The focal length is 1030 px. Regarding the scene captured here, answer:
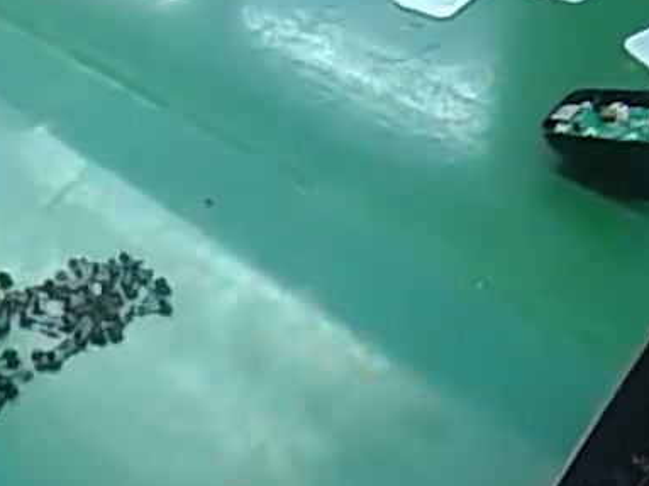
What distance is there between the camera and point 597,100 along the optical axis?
506 mm

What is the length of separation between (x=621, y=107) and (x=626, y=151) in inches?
1.28

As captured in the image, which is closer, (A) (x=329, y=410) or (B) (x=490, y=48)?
(A) (x=329, y=410)

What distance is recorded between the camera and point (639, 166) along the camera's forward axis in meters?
0.476

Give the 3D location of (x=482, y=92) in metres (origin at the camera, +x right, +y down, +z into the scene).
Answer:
(0.098, -0.094, 0.638)

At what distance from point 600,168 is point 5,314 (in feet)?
0.929

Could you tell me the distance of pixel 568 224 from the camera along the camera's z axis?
1.667 feet

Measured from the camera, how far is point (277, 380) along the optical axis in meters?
0.427

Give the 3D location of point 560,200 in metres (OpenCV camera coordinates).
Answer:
(0.117, -0.021, 0.510)

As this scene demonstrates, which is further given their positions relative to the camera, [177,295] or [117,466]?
[177,295]

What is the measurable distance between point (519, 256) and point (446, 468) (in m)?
0.176

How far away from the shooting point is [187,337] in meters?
0.450

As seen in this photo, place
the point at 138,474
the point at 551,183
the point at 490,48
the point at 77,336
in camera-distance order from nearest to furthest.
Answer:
the point at 138,474 < the point at 77,336 < the point at 551,183 < the point at 490,48

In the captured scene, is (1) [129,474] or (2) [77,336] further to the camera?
(2) [77,336]

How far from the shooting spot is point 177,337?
452 mm

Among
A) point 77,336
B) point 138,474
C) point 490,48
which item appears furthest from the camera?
point 490,48

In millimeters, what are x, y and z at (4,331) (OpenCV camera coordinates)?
(-141, 39, 459)

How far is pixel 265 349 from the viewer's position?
440 millimetres

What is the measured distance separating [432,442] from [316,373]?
0.061m

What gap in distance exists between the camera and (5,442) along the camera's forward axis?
0.426 metres

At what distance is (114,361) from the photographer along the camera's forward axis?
44.5cm

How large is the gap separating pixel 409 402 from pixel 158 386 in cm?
10.7
